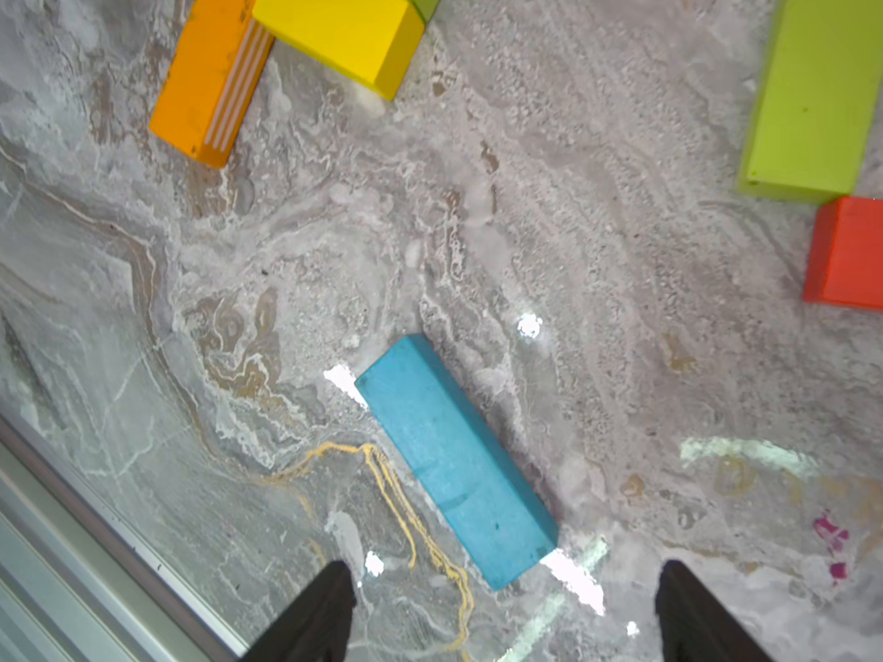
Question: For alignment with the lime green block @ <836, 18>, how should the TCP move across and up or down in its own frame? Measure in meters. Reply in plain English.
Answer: The alignment correction needed for the lime green block @ <836, 18> in the gripper's frame is 0.097 m right and 0.110 m up.

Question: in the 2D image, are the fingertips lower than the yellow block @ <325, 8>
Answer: Yes.

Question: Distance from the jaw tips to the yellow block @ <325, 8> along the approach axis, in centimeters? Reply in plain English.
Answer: In the gripper's forward direction, the gap from the tips to the yellow block @ <325, 8> measures 13.3 cm.

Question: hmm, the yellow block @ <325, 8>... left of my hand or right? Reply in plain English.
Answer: From the hand's current position, the yellow block @ <325, 8> is to the left.

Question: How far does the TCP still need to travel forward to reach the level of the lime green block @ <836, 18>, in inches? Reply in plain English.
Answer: To be level with the lime green block @ <836, 18>, the gripper must still advance 3.6 in.

